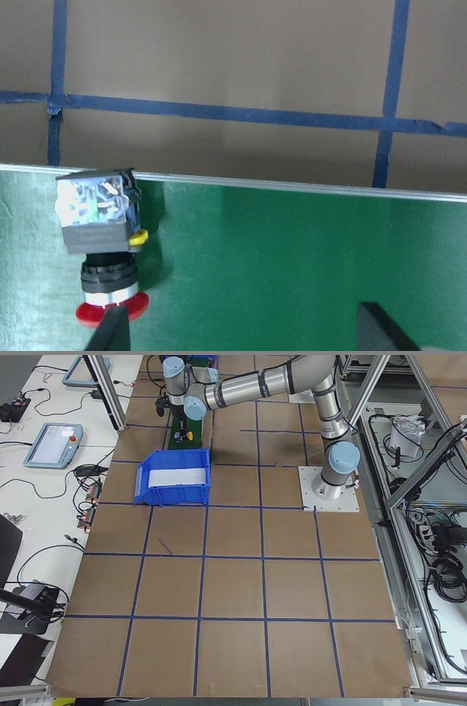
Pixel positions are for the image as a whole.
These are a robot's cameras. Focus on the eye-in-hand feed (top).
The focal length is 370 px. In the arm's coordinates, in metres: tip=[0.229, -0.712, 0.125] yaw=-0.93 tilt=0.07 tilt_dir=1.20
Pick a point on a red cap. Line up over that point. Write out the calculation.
Red cap: at (137, 306)
Going straight down, the gripper lands at: (237, 274)
Gap right in the image ≈ -0.056 m
Gap up in the image ≈ -0.013 m
Image right, in the arm's axes = (cos(yaw), sin(yaw)) = (cos(-0.93), sin(-0.93)) = (0.598, -0.802)
Image up, in the arm's axes = (-sin(yaw), cos(yaw)) = (0.802, 0.598)
Move = gap right · image right + gap up · image up = -0.056 · (0.598, -0.802) + (-0.013) · (0.802, 0.598) = (-0.044, 0.037) m
Target = tip + move = (0.229, -0.712) + (-0.044, 0.037) = (0.185, -0.675) m
Length of the move = √((-0.044)² + 0.037²) = 0.057 m
Lined up before moving (within 0.02 m)? 0.057 ≥ 0.02, so no
